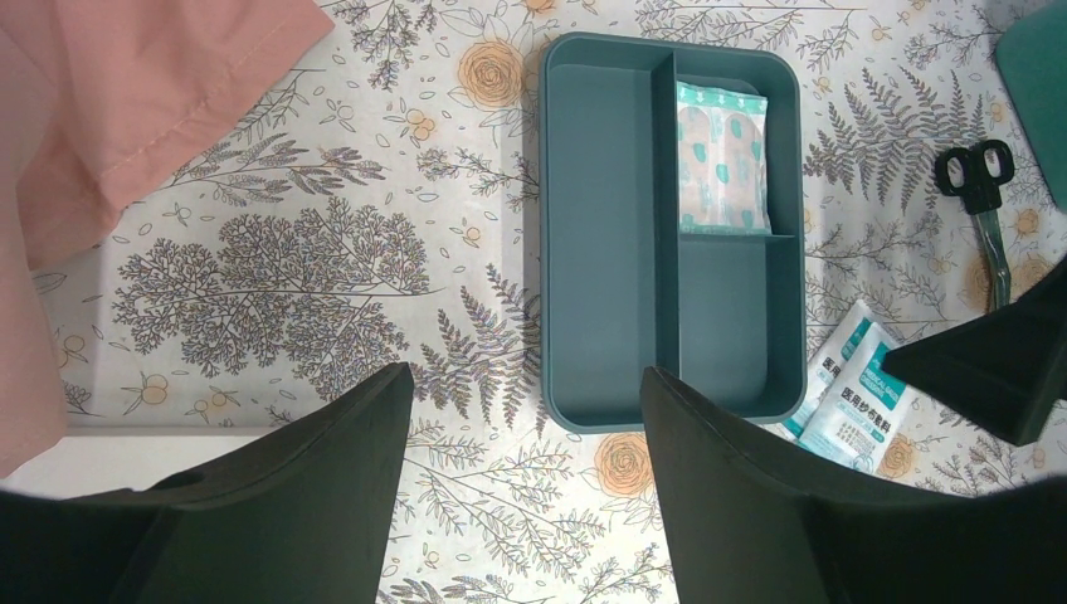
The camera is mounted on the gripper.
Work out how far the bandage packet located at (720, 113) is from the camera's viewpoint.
0.331m.

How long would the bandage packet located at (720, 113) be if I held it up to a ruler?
0.090m.

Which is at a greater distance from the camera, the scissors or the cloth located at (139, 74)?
The scissors.

